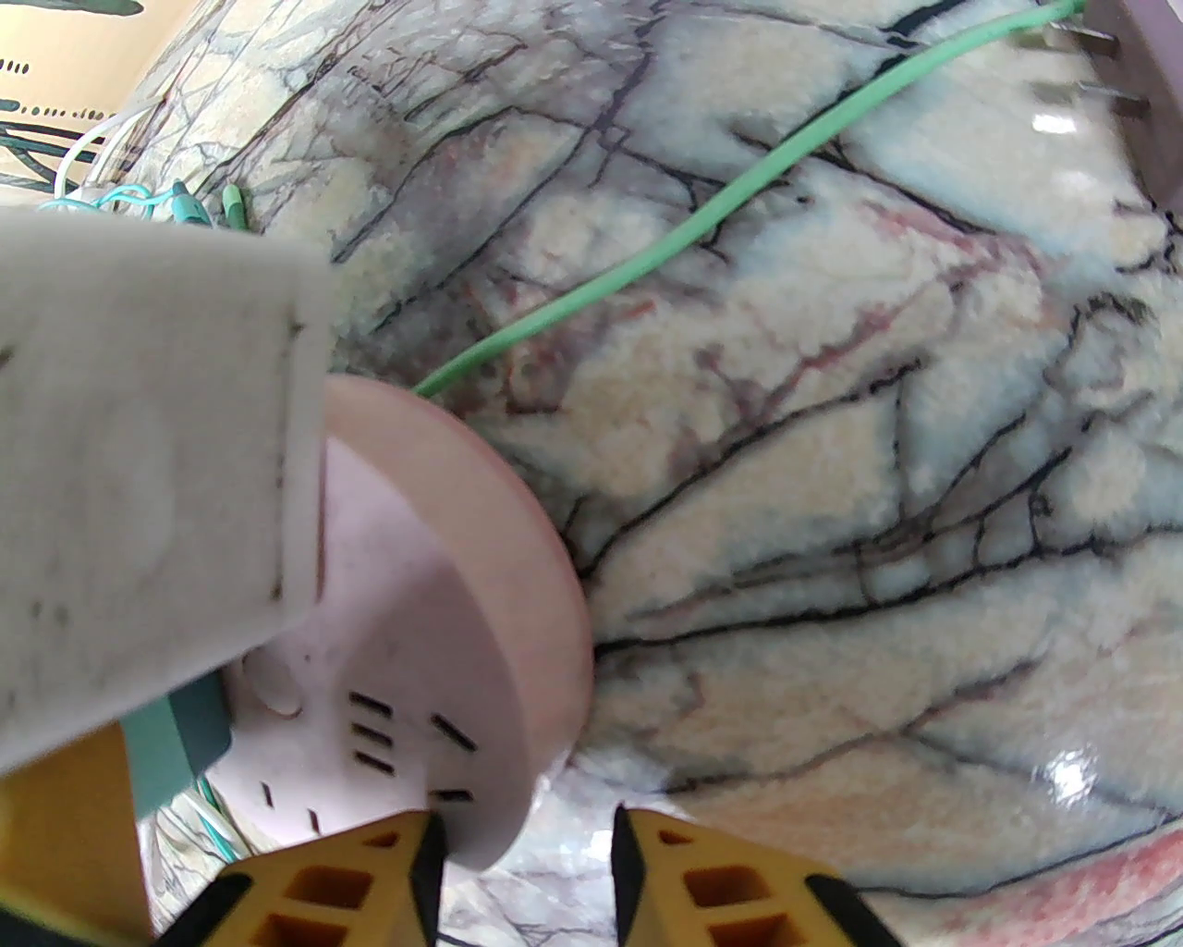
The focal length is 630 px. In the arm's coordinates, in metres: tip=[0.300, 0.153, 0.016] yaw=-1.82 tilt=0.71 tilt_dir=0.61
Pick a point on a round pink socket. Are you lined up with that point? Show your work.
Round pink socket: at (434, 592)
Going straight down, the gripper lands at: (547, 788)
Offset right in the image ≈ -0.010 m
Offset up in the image ≈ 0.034 m
Image right, in the arm's axes = (cos(yaw), sin(yaw)) = (cos(-1.82), sin(-1.82)) = (-0.247, -0.969)
Image up, in the arm's axes = (-sin(yaw), cos(yaw)) = (0.969, -0.247)
Move = offset right × image right + offset up × image up = -0.010 × (-0.247, -0.969) + 0.034 × (0.969, -0.247) = (0.035, 0.001) m
Goal = tip + move = (0.300, 0.153) + (0.035, 0.001) = (0.335, 0.154) m
Distance to move = √(0.035² + 0.001²) = 0.035 m
Lined up (within 0.02 m)? 0.035 ≥ 0.02, so no
